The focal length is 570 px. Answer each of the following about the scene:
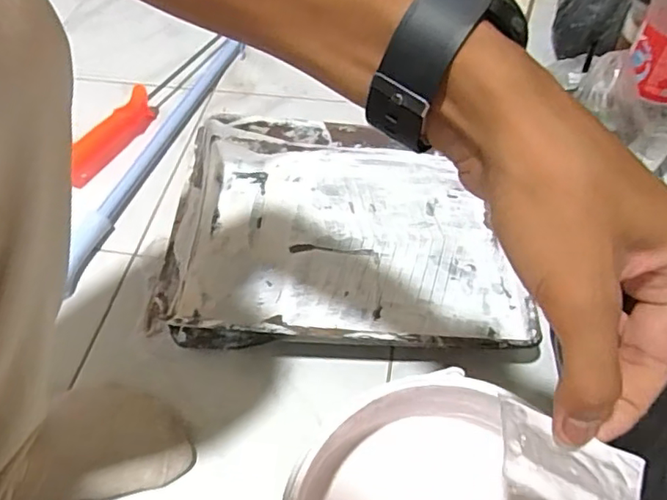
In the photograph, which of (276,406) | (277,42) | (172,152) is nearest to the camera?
(277,42)

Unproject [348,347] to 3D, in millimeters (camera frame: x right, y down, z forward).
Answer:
(15, 95, 555)

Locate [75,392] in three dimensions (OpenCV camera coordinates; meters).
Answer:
(-0.237, 0.131, 0.526)

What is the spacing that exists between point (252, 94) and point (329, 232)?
0.310 meters

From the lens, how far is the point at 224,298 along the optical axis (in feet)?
1.986

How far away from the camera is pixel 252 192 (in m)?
0.702

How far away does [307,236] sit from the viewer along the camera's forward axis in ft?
2.056

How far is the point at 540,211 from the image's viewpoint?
0.617 ft

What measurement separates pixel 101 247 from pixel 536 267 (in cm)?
57.1

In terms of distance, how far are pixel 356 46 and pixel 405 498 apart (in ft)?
0.878

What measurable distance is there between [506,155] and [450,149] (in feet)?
0.104

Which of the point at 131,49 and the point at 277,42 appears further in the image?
the point at 131,49

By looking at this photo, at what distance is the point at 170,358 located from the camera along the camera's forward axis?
0.565m

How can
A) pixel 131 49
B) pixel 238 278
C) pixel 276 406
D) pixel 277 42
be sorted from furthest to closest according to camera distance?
pixel 131 49 → pixel 238 278 → pixel 276 406 → pixel 277 42

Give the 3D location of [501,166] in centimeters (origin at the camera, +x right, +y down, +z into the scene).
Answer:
(5.8, -2.9, 19.8)

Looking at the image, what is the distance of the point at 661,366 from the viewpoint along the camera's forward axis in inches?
8.43

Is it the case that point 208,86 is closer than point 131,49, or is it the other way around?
point 208,86

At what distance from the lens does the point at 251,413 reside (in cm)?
53.5

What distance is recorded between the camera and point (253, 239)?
0.655 meters

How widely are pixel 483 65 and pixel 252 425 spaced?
0.424 meters

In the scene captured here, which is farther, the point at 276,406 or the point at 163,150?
the point at 163,150

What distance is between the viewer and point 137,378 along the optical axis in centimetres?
54.4

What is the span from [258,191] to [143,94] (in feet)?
0.728
